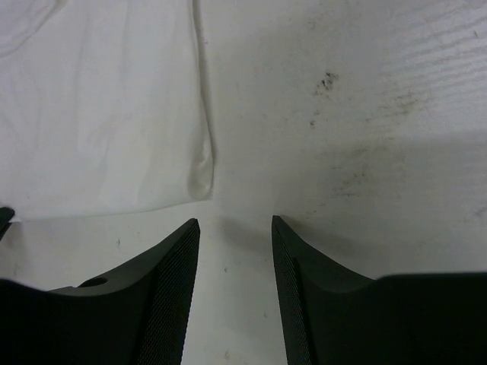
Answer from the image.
Question: Tell me the sideways distance I'd have to cover to line up with the white fabric at <103, 128>.
Answer: Left by 9.9 centimeters.

Question: Is the gripper going to be short of the white fabric at <103, 128> even after moving 5 centimeters in the direction it points?
Answer: Yes.

